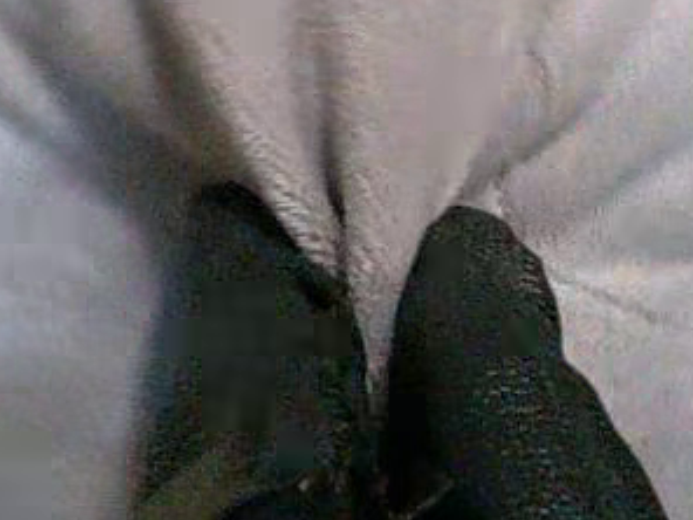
Where along the depth axis is the spot at pixel (581, 343), counting from the camera? Give it in metres. Answer in a sentence. The spot at pixel (581, 343) sits 0.111 m from the camera.
The spot at pixel (62, 36) is less than 0.05 m from camera, true? no
What's the distance to the spot at pixel (244, 76) from the camera position? Give it in metres. Answer in a sentence. From where the picture was taken, the spot at pixel (244, 76) is about 0.079 m away.
How far off is the spot at pixel (195, 413) from whoever took this picture? Give it in metres. Answer in a sentence. The spot at pixel (195, 413) is at a depth of 0.068 m.
What's the distance to the spot at pixel (677, 476) from the camera position? Give it in metres. Answer in a sentence. Seen from the camera, the spot at pixel (677, 476) lies at a depth of 0.107 m.
